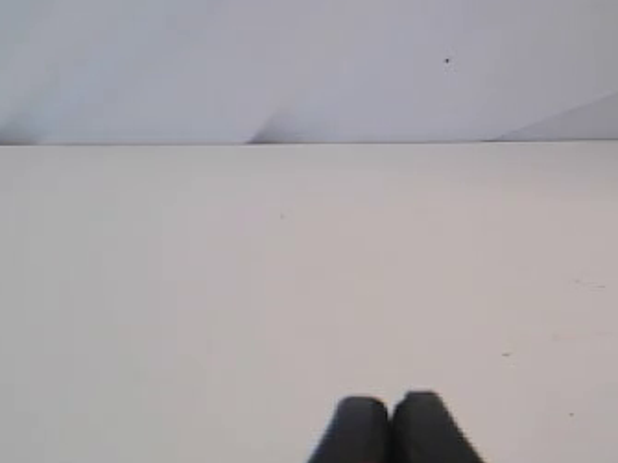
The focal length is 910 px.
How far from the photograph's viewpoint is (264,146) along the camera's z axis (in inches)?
26.31

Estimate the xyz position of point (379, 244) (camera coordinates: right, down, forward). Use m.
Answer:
(0.041, 0.008, 0.535)

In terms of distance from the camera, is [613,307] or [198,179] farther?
[198,179]

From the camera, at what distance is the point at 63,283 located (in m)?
0.53

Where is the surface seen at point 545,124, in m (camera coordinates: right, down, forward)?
(0.167, -0.076, 0.635)

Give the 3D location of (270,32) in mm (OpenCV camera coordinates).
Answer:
(-26, -134, 619)

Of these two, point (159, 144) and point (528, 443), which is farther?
point (159, 144)

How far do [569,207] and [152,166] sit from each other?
290 mm

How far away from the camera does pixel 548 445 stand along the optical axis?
0.38 meters

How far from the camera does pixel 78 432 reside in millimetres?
414

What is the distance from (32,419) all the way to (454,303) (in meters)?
0.21

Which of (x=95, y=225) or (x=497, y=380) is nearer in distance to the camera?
(x=497, y=380)

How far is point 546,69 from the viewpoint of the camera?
2.009 feet

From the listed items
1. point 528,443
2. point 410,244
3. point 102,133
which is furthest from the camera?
point 102,133

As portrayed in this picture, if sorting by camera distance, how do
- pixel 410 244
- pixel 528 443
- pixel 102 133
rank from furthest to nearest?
pixel 102 133 > pixel 410 244 > pixel 528 443

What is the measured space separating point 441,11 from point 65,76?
0.26 m

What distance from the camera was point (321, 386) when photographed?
426 mm

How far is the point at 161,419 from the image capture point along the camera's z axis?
417mm

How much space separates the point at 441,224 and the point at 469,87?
0.410 feet

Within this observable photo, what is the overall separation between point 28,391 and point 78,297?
8.0 centimetres

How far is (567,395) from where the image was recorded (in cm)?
40.5

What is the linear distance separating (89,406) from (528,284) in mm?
233

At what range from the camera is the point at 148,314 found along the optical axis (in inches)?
19.37
